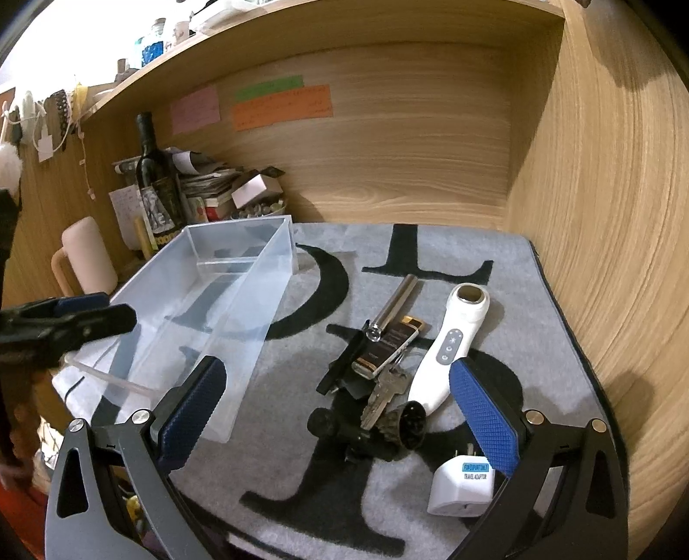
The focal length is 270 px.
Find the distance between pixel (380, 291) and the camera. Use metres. 0.309 m.
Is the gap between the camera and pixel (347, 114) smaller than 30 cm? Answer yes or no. No.
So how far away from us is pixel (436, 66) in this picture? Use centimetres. 32.2 cm.
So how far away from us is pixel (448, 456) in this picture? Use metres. 0.142 m.
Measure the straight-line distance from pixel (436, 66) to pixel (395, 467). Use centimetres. 52.3 cm.
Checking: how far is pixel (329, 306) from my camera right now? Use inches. 11.5 in.
